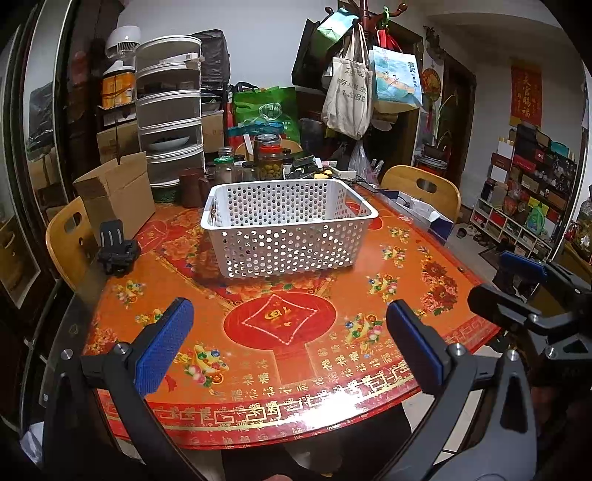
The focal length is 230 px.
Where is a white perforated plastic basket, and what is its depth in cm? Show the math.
Pixel: (289, 226)
Edge pixels: (208, 234), (377, 218)
Span in the image = sqrt((377 - 208)^2 + (234 - 218)^2) = 170 px
Real span: about 28.3 cm
Depth = focal length * real span / span in the image = 230 * 28.3 / 170 = 38.3 cm
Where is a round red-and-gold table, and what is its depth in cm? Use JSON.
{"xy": [281, 355], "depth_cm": 28.9}
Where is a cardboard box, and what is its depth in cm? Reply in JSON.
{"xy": [115, 192], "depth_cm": 42.1}
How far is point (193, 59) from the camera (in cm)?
51.6
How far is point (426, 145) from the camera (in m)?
1.972
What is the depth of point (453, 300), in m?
0.362
